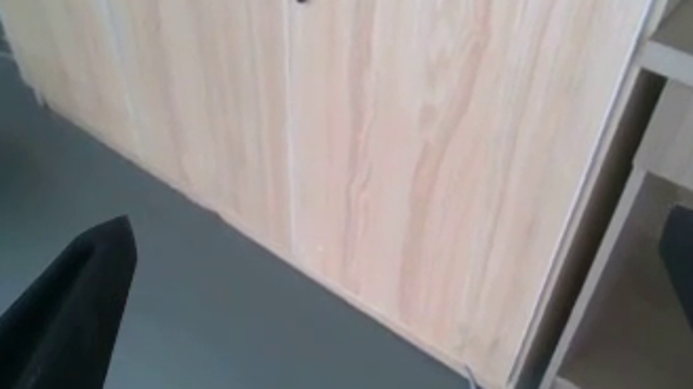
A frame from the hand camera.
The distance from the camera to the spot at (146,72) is 110.2 centimeters.
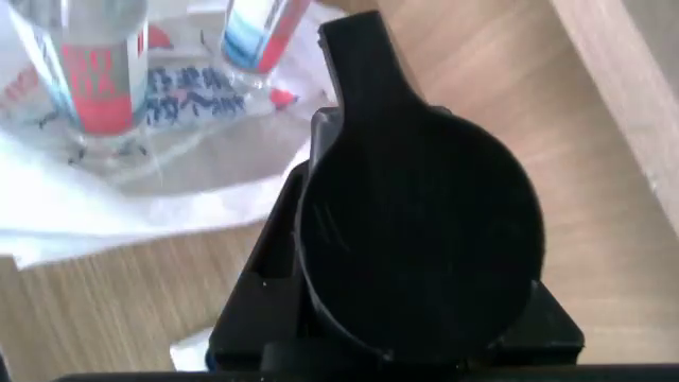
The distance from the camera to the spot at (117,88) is 19.5 centimeters.
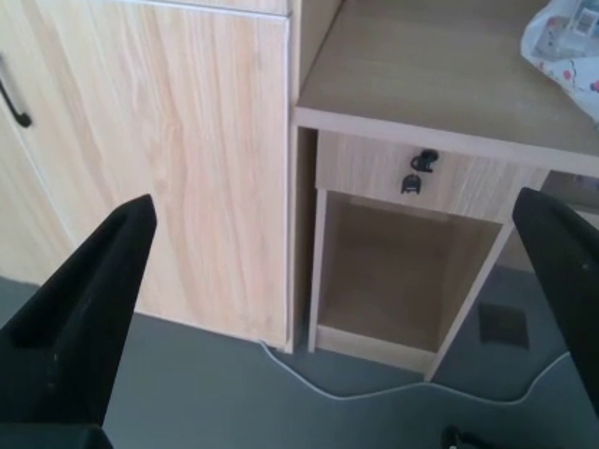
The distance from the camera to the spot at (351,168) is 60.5 centimeters.
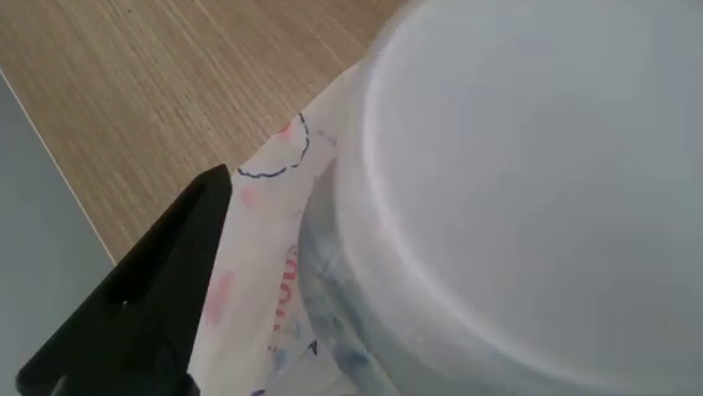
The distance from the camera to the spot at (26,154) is 21.3 centimeters.
